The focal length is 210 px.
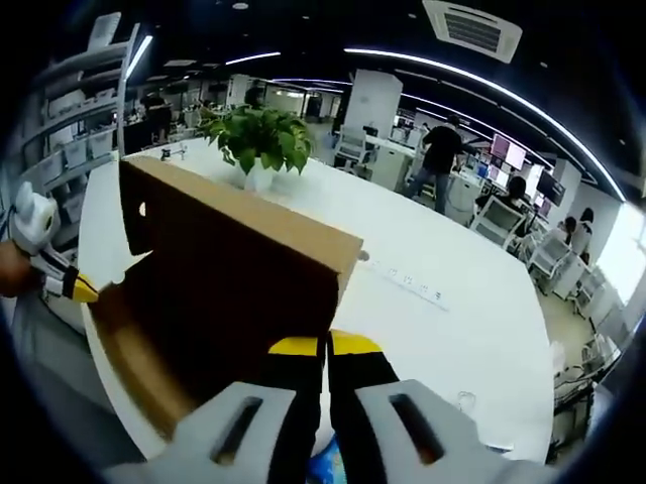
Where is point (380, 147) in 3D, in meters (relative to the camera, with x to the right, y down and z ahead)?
(0.848, -1.380, 2.945)

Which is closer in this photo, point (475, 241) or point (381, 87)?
point (475, 241)

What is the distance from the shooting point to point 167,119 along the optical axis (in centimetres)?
353.6

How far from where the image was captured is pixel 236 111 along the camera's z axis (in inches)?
21.27

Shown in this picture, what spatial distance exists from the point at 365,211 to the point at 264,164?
1.226ft

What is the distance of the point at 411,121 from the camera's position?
509.1 centimetres

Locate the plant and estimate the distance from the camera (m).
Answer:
(257, 137), 0.561 m

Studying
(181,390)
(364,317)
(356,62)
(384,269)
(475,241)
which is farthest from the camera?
(356,62)

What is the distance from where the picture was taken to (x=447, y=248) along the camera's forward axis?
635mm

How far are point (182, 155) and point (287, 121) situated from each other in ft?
2.386

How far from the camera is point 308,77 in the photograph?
497.9cm

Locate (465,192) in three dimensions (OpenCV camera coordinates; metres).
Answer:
(1.910, -0.626, 2.360)

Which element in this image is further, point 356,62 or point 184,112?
point 184,112

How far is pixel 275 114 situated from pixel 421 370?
72.8cm

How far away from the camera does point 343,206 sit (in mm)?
735

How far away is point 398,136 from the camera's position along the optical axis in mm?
4730

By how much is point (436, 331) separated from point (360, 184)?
2.530ft

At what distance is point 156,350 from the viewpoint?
211 millimetres
